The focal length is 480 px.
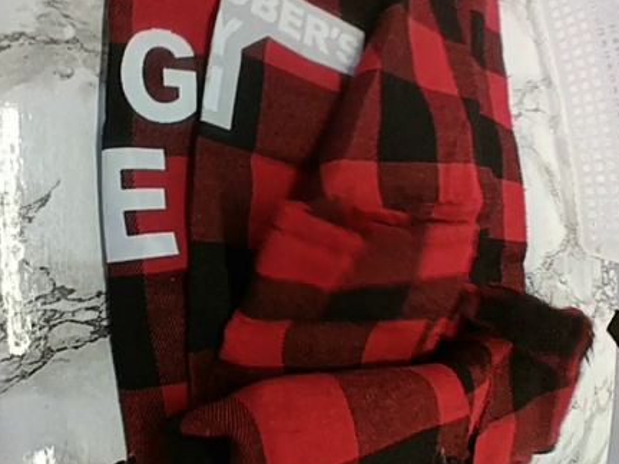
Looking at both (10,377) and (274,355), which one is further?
(274,355)

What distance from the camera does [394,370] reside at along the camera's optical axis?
0.587 feet

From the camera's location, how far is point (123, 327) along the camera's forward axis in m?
0.146

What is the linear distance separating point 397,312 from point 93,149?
12.6 centimetres

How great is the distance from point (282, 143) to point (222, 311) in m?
0.068

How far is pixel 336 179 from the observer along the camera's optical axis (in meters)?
0.183

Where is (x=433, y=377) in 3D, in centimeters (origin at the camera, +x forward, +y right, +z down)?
(18.1, 4.9, 5.7)

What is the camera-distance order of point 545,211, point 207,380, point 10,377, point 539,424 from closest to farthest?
1. point 10,377
2. point 207,380
3. point 539,424
4. point 545,211

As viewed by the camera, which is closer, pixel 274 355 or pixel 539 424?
pixel 274 355

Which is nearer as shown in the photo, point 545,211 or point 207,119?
point 207,119

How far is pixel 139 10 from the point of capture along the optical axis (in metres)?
0.151

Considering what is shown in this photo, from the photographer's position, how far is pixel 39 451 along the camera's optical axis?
128 millimetres

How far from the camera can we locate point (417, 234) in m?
0.181

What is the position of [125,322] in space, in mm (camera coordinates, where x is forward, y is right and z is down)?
(145, -59, 29)

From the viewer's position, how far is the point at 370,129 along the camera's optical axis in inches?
7.62

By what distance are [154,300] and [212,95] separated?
73mm

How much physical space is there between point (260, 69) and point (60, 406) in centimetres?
13.9

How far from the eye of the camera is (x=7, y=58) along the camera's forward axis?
128 millimetres

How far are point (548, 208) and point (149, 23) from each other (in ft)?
1.112

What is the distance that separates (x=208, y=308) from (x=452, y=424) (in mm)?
108

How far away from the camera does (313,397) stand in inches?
5.94

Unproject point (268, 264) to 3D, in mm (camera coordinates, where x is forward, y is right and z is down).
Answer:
(156, -13, 10)

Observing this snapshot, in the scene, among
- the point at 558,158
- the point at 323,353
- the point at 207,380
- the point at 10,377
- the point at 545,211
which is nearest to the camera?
the point at 10,377
